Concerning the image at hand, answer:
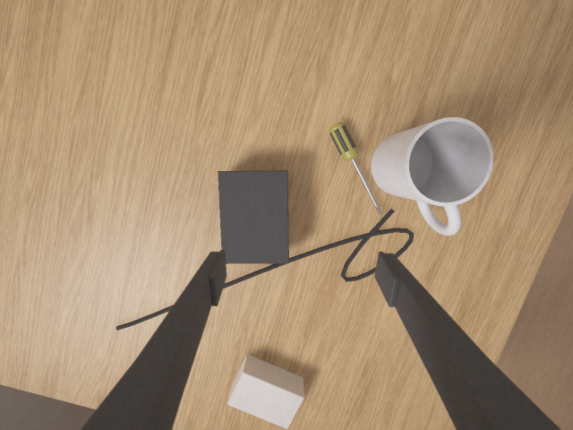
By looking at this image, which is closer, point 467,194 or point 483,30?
point 467,194

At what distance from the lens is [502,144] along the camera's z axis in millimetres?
317

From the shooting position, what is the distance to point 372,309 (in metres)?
0.348

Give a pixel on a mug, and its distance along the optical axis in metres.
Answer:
(435, 167), 0.310 metres

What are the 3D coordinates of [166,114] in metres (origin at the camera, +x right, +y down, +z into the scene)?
(-0.131, -0.109, 0.315)

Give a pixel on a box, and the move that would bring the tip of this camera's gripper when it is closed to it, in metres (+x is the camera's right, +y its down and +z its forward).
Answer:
(254, 216), offset (-0.038, -0.023, 0.138)

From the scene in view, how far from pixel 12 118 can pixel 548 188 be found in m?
0.596

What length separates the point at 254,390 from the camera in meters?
0.328

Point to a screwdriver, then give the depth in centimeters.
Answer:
(348, 151), 30.3 centimeters

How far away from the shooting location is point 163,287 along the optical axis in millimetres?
345

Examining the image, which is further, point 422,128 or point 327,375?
point 327,375

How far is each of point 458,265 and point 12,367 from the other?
1.833 feet

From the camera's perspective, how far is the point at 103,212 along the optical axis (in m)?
0.332

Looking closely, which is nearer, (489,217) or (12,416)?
(489,217)

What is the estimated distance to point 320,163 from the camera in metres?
0.322

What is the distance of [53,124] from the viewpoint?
0.318m

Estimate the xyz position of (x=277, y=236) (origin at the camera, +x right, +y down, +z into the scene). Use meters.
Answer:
(-0.008, 0.021, 0.285)

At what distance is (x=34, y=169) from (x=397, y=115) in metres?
0.406

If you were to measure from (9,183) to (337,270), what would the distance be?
38.5cm

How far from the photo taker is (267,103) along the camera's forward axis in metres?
0.313
